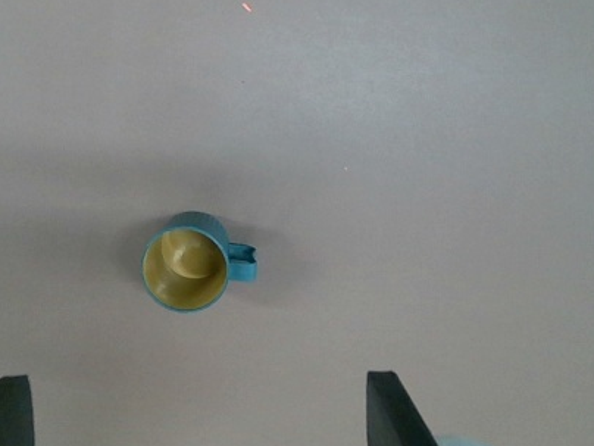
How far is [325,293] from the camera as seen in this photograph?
632 millimetres

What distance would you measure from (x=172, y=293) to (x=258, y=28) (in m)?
0.280

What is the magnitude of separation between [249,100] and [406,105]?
16.3cm

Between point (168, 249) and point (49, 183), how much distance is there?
0.150 meters

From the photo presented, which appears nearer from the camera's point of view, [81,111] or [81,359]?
[81,111]

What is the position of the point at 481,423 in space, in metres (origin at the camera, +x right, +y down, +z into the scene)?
(0.202, 0.220, 0.673)

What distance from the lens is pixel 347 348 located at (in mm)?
646

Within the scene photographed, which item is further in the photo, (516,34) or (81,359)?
(81,359)

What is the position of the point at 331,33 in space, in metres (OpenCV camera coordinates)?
(0.035, -0.195, 0.577)

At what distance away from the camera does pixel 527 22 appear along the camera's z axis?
1.931ft

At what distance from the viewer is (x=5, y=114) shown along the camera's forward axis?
56.9 cm

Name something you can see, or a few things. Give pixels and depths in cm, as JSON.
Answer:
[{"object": "cup", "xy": [187, 264], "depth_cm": 58.5}]

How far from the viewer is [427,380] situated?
2.161 feet

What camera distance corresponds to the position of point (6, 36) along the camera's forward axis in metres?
0.553

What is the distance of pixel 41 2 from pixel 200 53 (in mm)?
174

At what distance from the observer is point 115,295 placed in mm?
617

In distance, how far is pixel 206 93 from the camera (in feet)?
1.904
